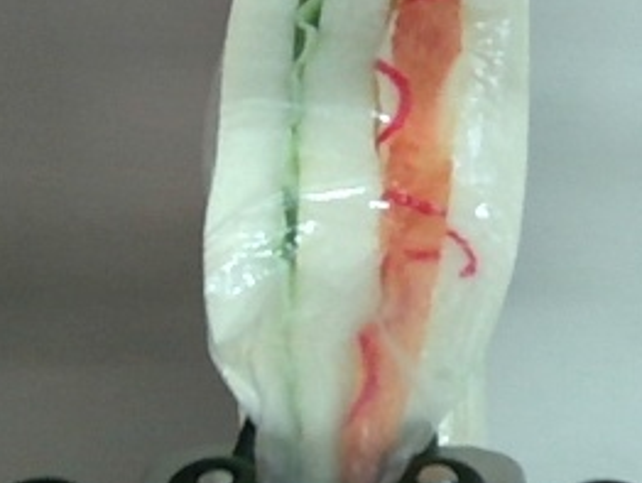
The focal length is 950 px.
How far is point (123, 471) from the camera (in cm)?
33.2
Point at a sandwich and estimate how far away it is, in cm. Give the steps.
Location: (371, 160)
Edges: (207, 227), (514, 259)
Size in the image = √((514 - 207)² + (259 - 227)²) = 309 px
Real size ≈ 4.6 cm
Distance = focal length · real size / size in the image = 950 · 4.6 / 309 = 14.1 cm
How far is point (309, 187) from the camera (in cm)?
14.0
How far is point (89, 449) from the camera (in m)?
0.328
